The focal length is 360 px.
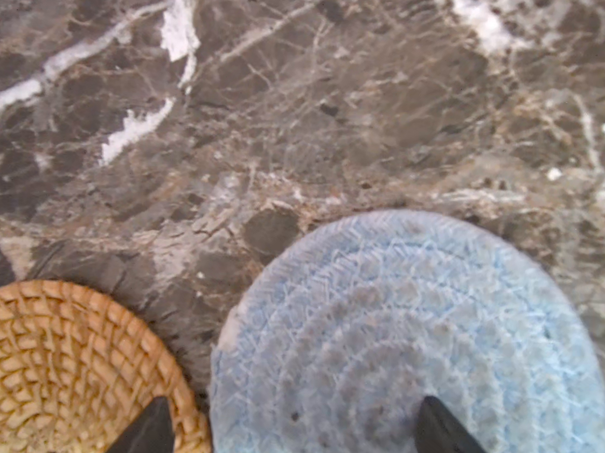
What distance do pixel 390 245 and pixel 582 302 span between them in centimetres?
5.2

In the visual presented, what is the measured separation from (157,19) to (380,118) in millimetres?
72

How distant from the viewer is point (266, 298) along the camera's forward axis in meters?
0.102

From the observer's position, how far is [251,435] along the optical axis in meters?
0.107

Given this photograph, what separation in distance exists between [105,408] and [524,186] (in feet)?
0.445

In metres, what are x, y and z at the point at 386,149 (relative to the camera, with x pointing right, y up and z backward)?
(0.023, 0.020, -0.101)

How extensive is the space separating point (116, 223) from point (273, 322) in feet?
0.188

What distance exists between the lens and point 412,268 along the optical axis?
0.097 m

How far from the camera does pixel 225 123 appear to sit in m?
0.106

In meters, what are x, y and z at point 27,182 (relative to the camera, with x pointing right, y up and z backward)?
(-0.089, 0.014, -0.114)

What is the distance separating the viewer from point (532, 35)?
0.312ft

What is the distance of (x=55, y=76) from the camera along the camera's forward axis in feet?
0.361

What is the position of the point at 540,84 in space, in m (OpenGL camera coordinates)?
(0.062, 0.035, -0.096)

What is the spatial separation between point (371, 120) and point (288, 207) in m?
0.033

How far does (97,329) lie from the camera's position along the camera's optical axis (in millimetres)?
110

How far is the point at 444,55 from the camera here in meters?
0.098

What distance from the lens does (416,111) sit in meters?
0.100

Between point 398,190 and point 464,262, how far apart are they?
0.080 feet
